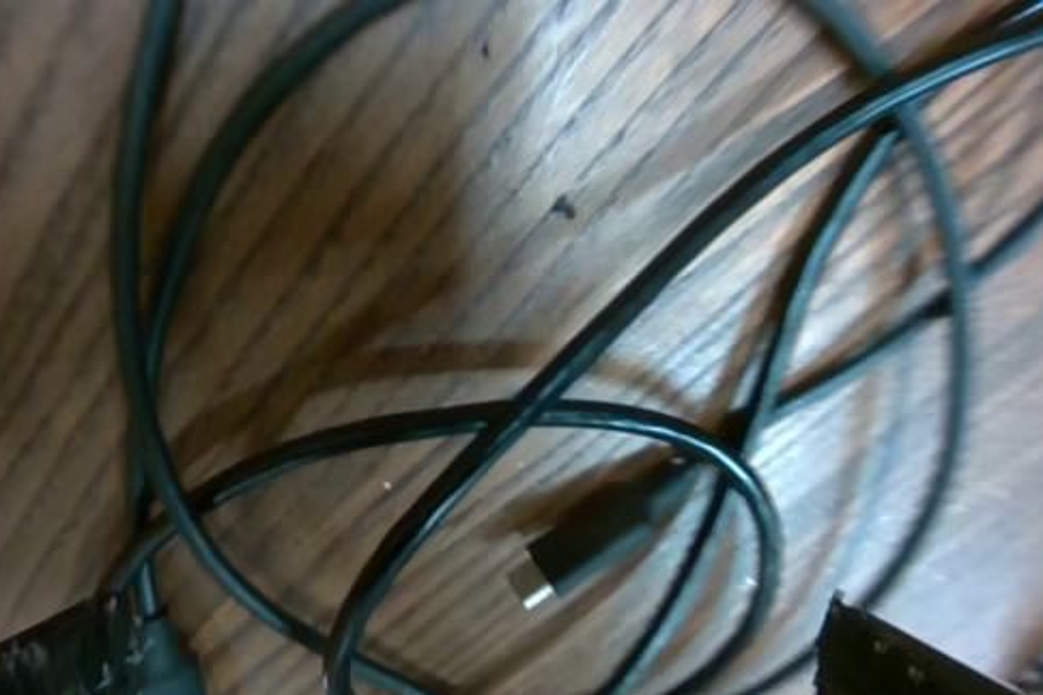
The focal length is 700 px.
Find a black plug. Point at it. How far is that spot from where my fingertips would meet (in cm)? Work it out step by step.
Where the fingertips would meet: at (483, 636), depth ≈ 9.5 cm
Black plug: at (620, 515), depth ≈ 13.7 cm
Forward = object depth − fingertip depth = 13.7 − 9.5 = 4.2 cm
Right of the fingertips ≈ 2.6 cm
Down from the fingertips ≈ -0.9 cm
Distance = √(forward² + right² + down²) = √(4.2² + 2.6² + (-0.9)²) = 5.0 cm
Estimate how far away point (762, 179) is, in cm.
11.7
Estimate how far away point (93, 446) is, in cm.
12.6
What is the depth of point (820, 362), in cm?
13.9
